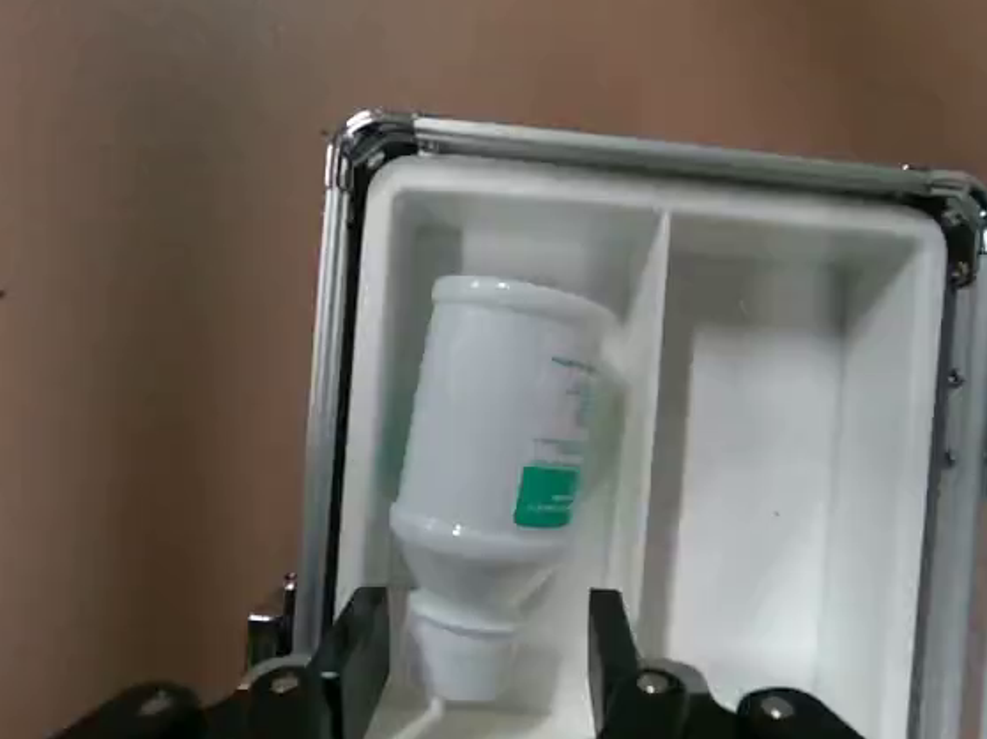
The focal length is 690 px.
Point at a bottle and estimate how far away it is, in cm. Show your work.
Location: (497, 478)
Edges: (446, 700), (527, 282)
Size in the image = sqrt((527 - 446)^2 + (700 - 282)^2) = 426 px
Real size: about 10.2 cm
Depth = focal length * real size / size in the image = 690 * 10.2 / 426 = 16.5 cm
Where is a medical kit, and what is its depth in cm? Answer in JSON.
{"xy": [807, 407], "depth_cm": 20.1}
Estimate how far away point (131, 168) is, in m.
0.27
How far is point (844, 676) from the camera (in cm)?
18.9
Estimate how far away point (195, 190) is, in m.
0.27
